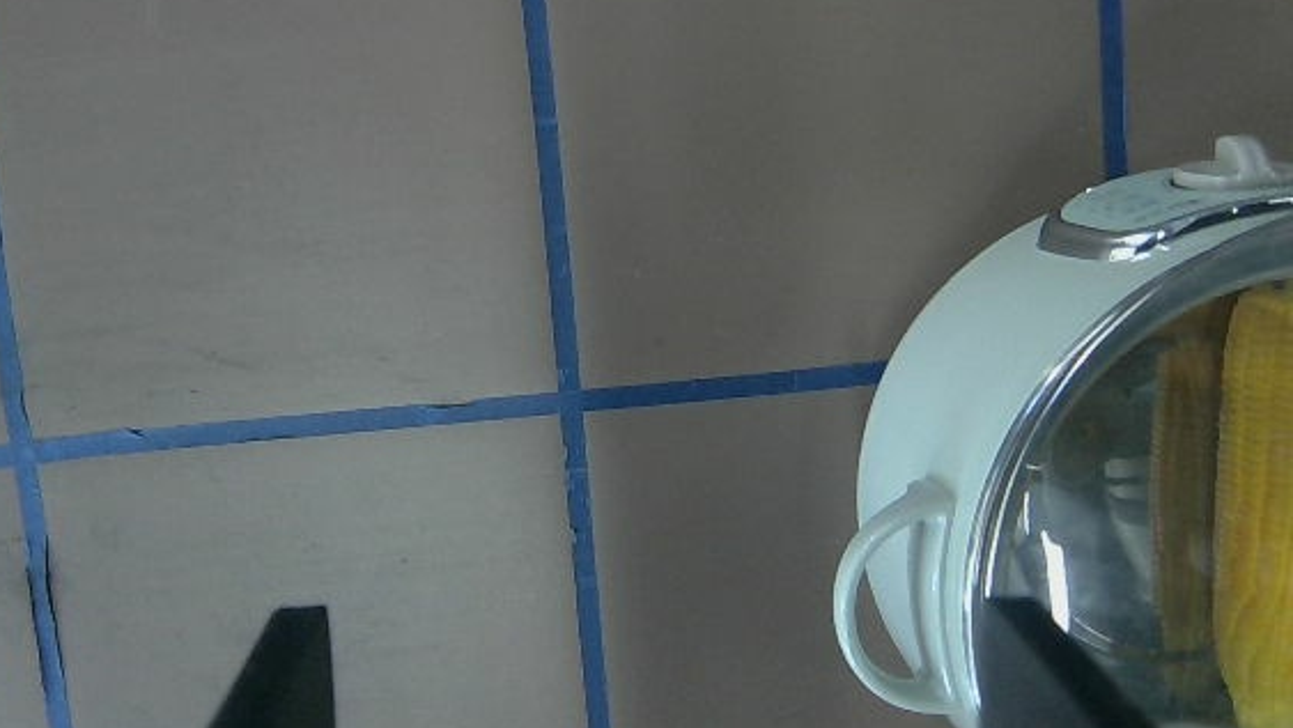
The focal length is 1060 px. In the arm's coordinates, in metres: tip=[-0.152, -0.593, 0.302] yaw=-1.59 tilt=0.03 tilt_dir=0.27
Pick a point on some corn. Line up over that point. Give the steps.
Corn: at (1255, 453)
Where the gripper would land: (598, 321)
Offset right in the image ~ 0.235 m
Offset up in the image ~ -0.039 m
Image right, in the arm's axes = (cos(yaw), sin(yaw)) = (cos(-1.59), sin(-1.59)) = (-0.019, -1.000)
Image up, in the arm's axes = (-sin(yaw), cos(yaw)) = (1.000, -0.019)
Move = offset right * image right + offset up * image up = 0.235 * (-0.019, -1.000) + (-0.039) * (1.000, -0.019) = (-0.043, -0.234) m
Goal = tip + move = (-0.152, -0.593) + (-0.043, -0.234) = (-0.195, -0.827) m
Length of the move = sqrt((-0.043)**2 + (-0.234)**2) = 0.238 m
Lined up to begin with (within 0.02 m)? 0.238 >= 0.02, so no
